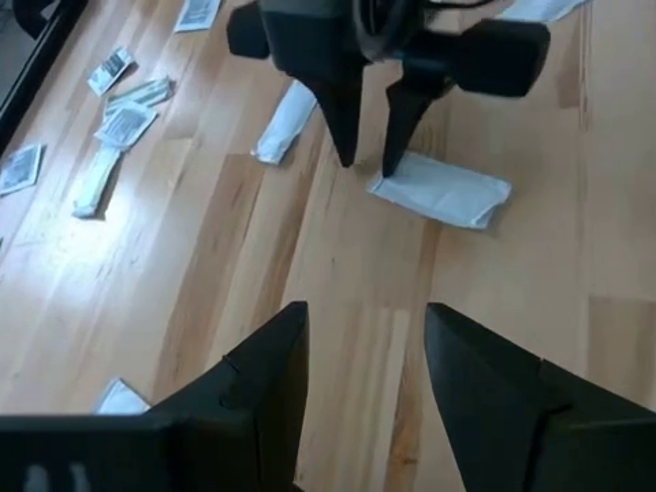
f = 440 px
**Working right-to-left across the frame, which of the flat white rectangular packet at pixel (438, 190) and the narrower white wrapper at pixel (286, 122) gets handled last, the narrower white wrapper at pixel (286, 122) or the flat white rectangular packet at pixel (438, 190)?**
The narrower white wrapper.

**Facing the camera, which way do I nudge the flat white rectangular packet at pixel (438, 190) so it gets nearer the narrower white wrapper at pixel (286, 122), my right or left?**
Right.

